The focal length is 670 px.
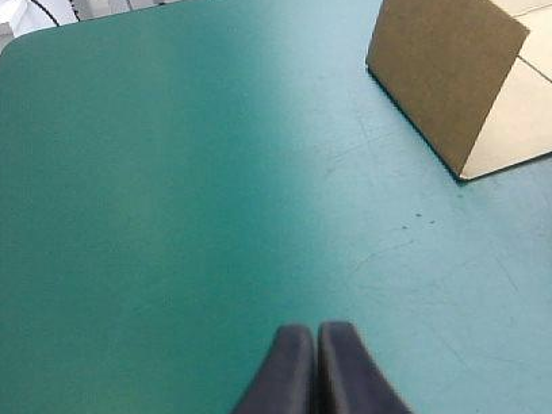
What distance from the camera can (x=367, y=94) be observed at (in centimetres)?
52.8

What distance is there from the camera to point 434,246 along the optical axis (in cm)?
38.5

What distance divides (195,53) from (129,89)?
0.248 feet

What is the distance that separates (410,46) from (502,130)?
0.094 meters

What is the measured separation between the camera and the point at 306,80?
564 millimetres

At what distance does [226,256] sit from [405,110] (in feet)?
0.599

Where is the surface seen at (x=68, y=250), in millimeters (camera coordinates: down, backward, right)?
(29, -452, -137)

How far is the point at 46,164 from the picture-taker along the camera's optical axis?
54.2 cm

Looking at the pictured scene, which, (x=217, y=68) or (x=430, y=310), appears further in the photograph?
(x=217, y=68)

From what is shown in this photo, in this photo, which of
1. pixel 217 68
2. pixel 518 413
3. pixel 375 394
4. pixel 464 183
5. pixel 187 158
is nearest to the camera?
pixel 375 394

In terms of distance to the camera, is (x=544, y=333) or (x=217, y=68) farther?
(x=217, y=68)

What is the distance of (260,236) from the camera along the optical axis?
42.4cm

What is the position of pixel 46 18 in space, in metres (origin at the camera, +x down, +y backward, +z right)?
(-0.442, -1.595, -0.534)

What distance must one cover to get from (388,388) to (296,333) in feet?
0.084

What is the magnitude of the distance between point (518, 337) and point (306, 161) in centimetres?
20.2

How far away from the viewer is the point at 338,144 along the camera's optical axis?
0.484 meters

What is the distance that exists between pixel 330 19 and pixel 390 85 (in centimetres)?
15.5

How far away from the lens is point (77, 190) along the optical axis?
50.6 centimetres

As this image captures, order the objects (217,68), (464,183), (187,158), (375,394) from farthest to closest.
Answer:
(217,68)
(187,158)
(464,183)
(375,394)

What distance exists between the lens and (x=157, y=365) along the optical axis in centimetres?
36.2

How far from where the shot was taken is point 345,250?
398 mm

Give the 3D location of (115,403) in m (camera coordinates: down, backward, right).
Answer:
(0.100, -0.349, -0.081)

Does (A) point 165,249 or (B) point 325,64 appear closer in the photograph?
(A) point 165,249
